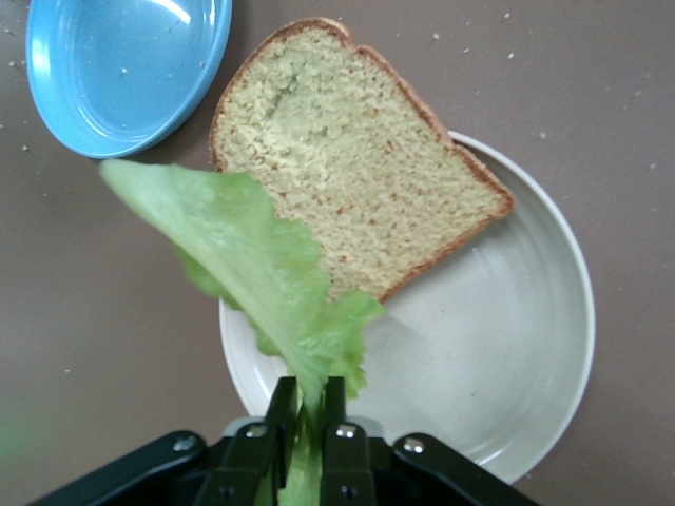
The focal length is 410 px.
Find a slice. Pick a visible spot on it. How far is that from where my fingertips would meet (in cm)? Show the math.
Where the fingertips would meet: at (313, 403), depth ≈ 16.4 cm
Slice: at (352, 157), depth ≈ 20.2 cm
Ahead = object depth − fingertip depth = 20.2 − 16.4 = 3.8 cm
Right of the fingertips ≈ 1.7 cm
Down from the fingertips ≈ -10.8 cm
Total distance = √(ahead² + right² + down²) = √(3.8² + 1.7² + (-10.8)²) = 11.6 cm
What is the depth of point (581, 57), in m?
0.203
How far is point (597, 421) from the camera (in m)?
0.195
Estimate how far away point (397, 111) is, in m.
0.190
